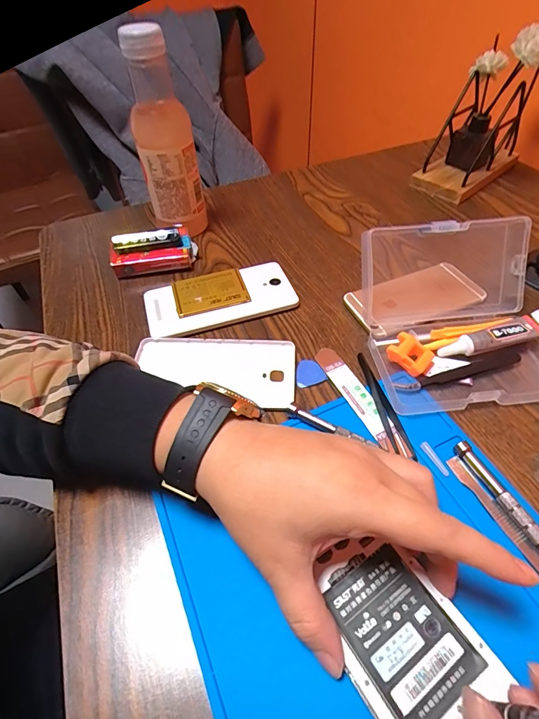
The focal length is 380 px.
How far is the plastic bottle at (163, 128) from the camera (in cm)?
42.7
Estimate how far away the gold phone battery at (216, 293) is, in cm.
39.6
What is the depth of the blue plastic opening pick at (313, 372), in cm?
33.9
